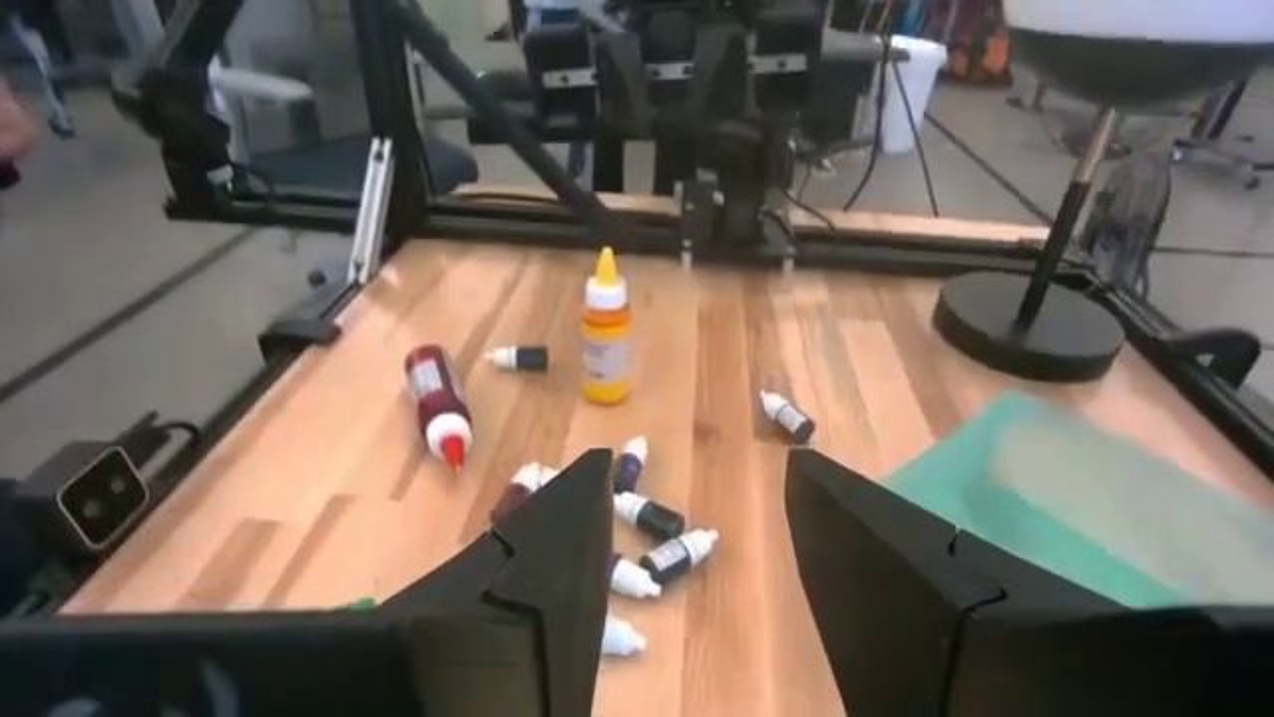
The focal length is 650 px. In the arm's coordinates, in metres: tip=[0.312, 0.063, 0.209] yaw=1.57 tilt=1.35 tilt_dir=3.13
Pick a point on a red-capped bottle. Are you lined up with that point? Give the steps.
Red-capped bottle: at (430, 377)
Spot straight below the gripper: below the image
Offset right in the image ≈ -0.140 m
Offset up in the image ≈ 0.285 m
Image right, in the arm's axes = (cos(yaw), sin(yaw)) = (cos(1.57), sin(1.57)) = (0.001, 1.000)
Image up, in the arm's axes = (-sin(yaw), cos(yaw)) = (-1.000, 0.001)
Move = offset right × image right + offset up × image up = -0.140 × (0.001, 1.000) + 0.285 × (-1.000, 0.001) = (-0.285, -0.140) m
Goal = tip + move = (0.312, 0.063) + (-0.285, -0.140) = (0.027, -0.077) m
Length of the move = √((-0.285)² + (-0.140)²) = 0.318 m
Lined up (within 0.02 m)? 0.318 ≥ 0.02, so no
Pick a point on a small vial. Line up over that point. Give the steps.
Small vial: at (669, 560)
Spot straight below the gripper: below the image
Offset right in the image ≈ 0.023 m
Offset up in the image ≈ 0.151 m
Image right, in the arm's axes = (cos(yaw), sin(yaw)) = (cos(1.57), sin(1.57)) = (0.001, 1.000)
Image up, in the arm's axes = (-sin(yaw), cos(yaw)) = (-1.000, 0.001)
Move = offset right × image right + offset up × image up = 0.023 × (0.001, 1.000) + 0.151 × (-1.000, 0.001) = (-0.151, 0.023) m
Goal = tip + move = (0.312, 0.063) + (-0.151, 0.023) = (0.161, 0.086) m
Length of the move = √((-0.151)² + 0.023²) = 0.153 m
Lined up before the move (within 0.02 m)? 0.153 ≥ 0.02, so no
